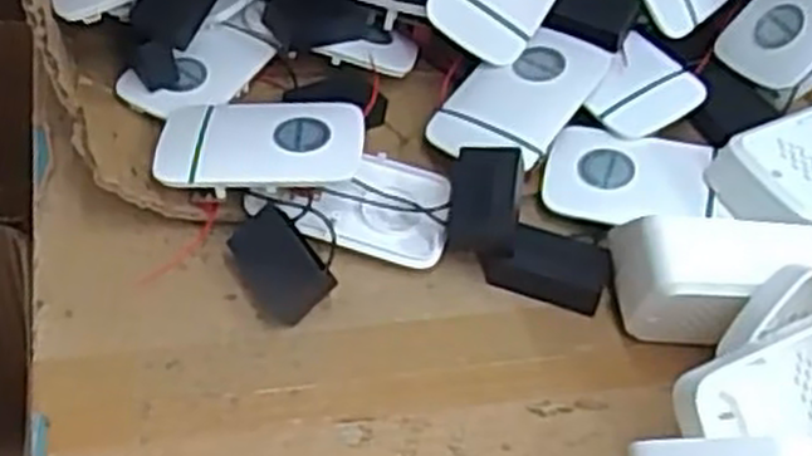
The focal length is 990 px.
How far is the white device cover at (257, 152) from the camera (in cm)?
46.8
